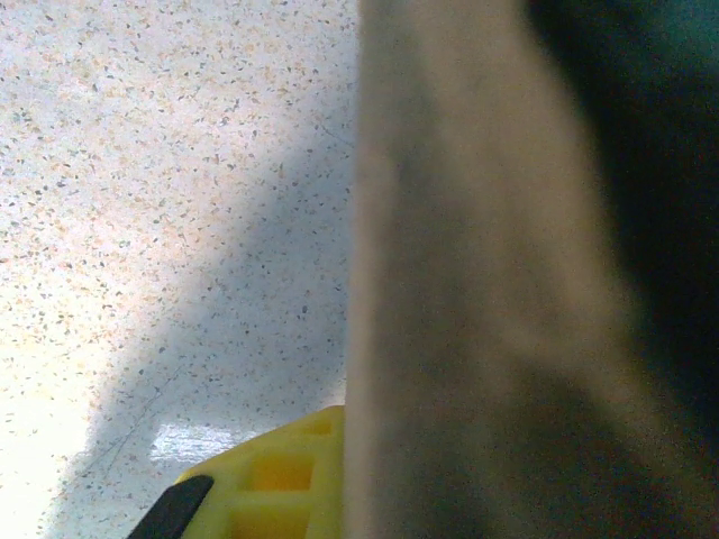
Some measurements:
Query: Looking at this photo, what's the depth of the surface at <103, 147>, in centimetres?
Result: I'd estimate 25.0 cm.
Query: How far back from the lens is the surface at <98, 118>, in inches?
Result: Depth: 9.7 in.
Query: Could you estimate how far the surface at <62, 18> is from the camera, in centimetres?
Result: It's roughly 23.3 cm from the lens.
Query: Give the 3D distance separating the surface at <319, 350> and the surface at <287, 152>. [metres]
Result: Close to 0.139 m.
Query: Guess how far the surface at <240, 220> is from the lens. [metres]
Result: It's 0.280 m away.
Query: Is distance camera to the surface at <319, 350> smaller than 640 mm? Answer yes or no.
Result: Yes.
